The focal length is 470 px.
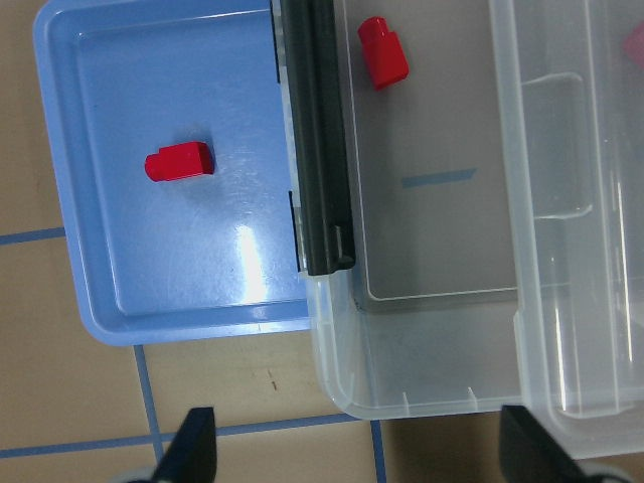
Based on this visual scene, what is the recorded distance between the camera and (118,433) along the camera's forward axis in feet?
1.671

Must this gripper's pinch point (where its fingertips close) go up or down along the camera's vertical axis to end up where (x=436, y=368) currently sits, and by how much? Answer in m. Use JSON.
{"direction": "down", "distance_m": 0.039}

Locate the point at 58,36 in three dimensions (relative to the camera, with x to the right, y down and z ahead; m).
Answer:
(-0.256, -0.196, 0.444)

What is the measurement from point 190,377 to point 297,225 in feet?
0.916

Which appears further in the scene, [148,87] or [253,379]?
[253,379]

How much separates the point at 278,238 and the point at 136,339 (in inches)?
6.83

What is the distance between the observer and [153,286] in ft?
1.584

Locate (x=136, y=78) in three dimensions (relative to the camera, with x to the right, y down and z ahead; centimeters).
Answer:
(-18.6, -15.9, 45.5)

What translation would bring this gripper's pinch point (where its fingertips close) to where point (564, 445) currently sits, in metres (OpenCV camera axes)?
(0.143, 0.075, 0.142)

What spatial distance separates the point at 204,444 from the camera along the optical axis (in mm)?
132

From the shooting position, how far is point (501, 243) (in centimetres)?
46.3

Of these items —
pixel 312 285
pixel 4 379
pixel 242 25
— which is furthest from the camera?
pixel 4 379

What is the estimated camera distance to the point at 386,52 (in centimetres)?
40.8

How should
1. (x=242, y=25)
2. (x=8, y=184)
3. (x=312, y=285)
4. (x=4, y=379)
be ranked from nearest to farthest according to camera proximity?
(x=312, y=285)
(x=242, y=25)
(x=8, y=184)
(x=4, y=379)

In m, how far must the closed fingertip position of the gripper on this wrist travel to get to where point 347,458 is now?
0.386

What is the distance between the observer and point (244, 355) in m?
0.491

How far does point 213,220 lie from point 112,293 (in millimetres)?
131

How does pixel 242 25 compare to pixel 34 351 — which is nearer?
pixel 242 25

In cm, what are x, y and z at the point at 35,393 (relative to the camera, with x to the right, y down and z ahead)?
(-31.8, 16.7, 50.7)

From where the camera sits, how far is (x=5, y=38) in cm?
45.6

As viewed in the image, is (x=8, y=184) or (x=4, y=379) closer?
(x=8, y=184)

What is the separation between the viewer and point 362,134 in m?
0.452

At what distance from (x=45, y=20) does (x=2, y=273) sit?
10.21 inches

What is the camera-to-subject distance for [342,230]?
0.979 ft

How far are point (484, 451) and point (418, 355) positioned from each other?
0.197 meters

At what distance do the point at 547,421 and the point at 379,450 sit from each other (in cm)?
23.9

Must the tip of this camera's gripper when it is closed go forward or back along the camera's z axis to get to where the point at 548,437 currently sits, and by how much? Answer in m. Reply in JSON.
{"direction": "back", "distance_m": 0.037}
